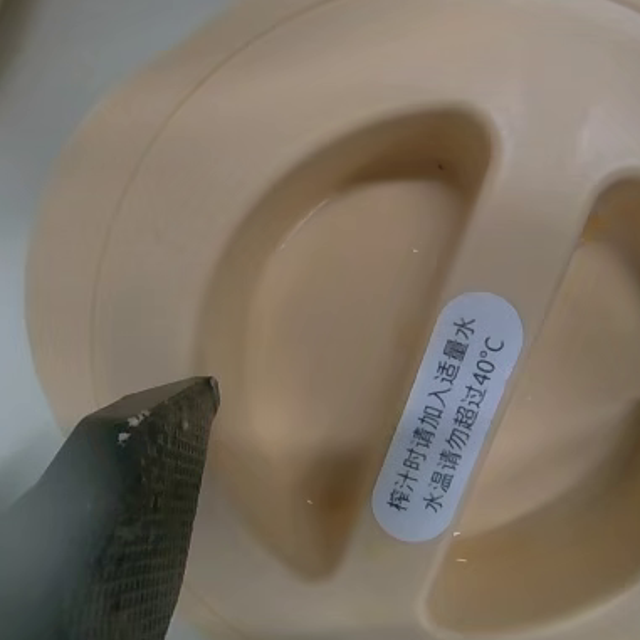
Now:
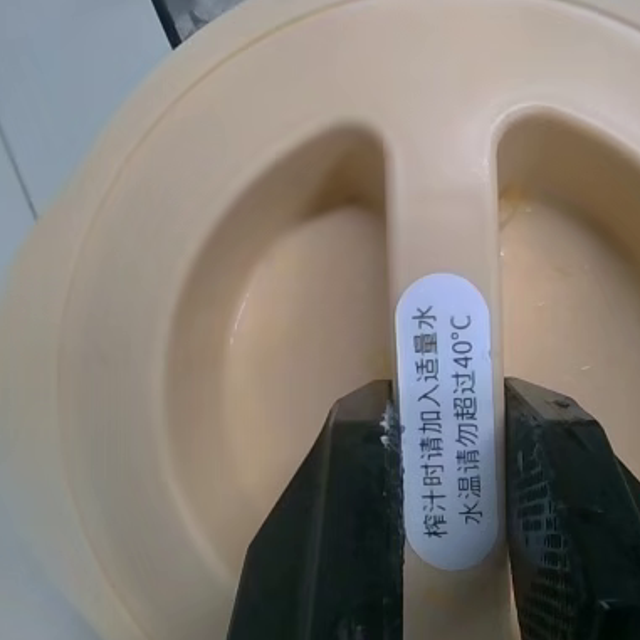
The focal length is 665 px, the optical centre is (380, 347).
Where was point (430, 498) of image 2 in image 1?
moved
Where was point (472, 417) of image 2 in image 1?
moved
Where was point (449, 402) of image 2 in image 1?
moved
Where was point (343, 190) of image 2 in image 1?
moved
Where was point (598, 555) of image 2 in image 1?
on the gripper
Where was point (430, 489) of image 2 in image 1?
moved
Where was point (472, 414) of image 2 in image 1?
moved
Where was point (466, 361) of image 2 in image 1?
moved
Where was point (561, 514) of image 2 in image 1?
on the gripper
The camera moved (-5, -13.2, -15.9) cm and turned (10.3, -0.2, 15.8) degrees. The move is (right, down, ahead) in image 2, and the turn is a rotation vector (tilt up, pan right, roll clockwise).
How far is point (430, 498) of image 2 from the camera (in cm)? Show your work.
In image 1: it moved, so can't triangulate
Depth by eye ≈ 9.2 cm
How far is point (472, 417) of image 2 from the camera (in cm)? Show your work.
In image 1: it moved, so can't triangulate
Depth by eye ≈ 9.2 cm
